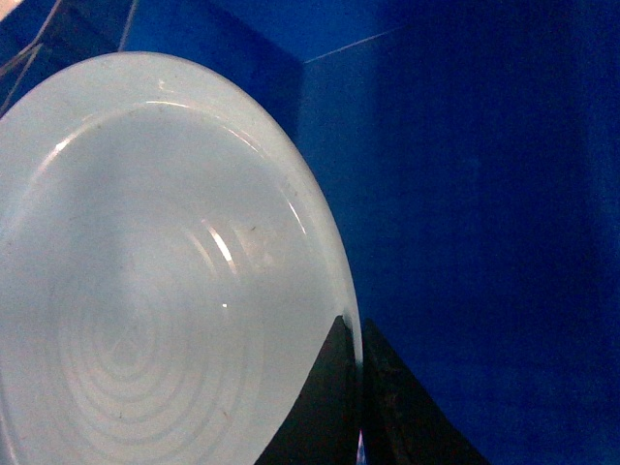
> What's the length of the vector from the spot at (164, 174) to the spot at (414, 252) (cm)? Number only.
22.5
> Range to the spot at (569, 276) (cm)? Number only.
25.3
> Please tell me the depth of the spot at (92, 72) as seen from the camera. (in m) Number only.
0.126
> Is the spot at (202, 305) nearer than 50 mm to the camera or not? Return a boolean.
false
